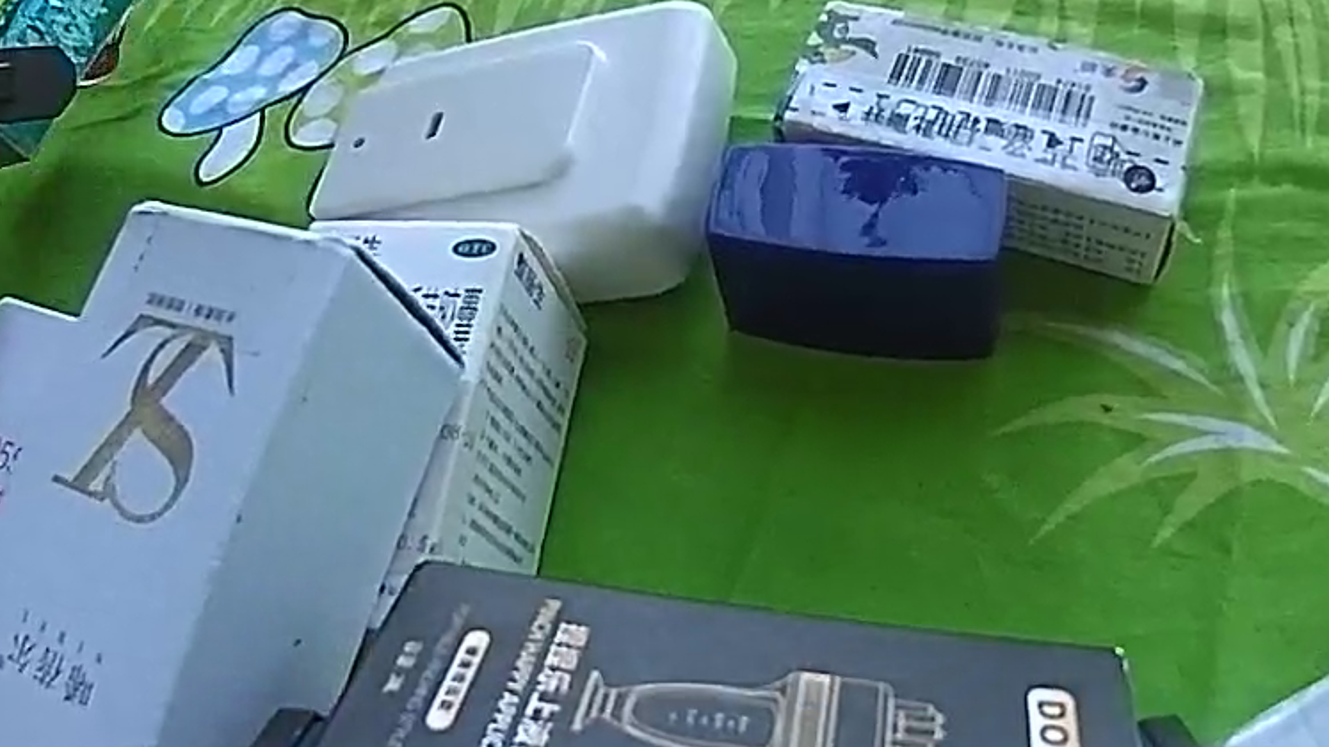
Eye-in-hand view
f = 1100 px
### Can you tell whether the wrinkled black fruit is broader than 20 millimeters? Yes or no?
I can't tell, because I don't see any wrinkled black fruit.

### Point to the barcoded white box, then give the depth in millimetres.
(1000, 118), 182 millimeters

### open gripper how much for the dark blue box in millimetres? Reply in plain English.
The dark blue box has a width of 48 millimeters.

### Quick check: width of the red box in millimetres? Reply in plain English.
I can't find the red box in this picture.

